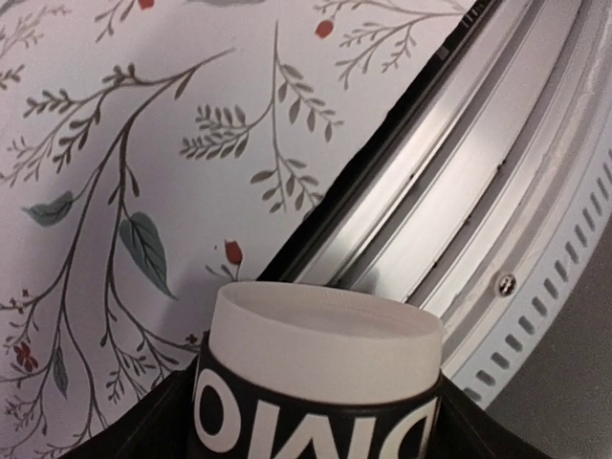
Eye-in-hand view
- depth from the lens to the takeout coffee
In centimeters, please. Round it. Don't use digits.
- six centimetres
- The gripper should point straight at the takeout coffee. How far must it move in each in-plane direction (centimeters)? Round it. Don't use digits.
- right zero centimetres, up four centimetres
